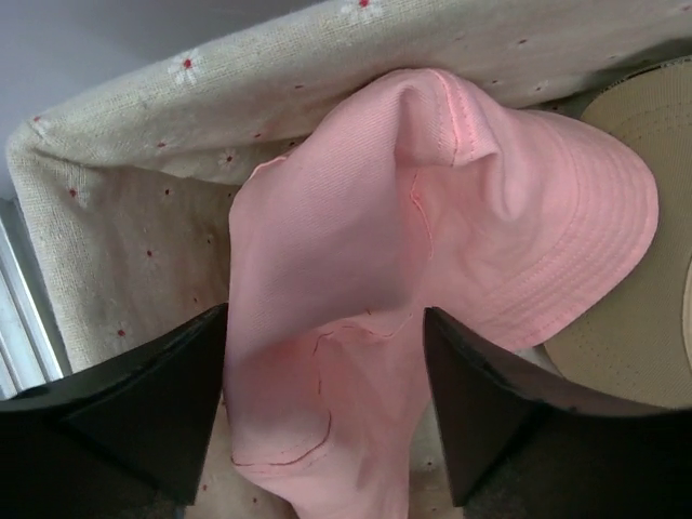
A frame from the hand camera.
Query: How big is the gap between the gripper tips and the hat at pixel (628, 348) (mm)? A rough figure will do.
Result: 164 millimetres
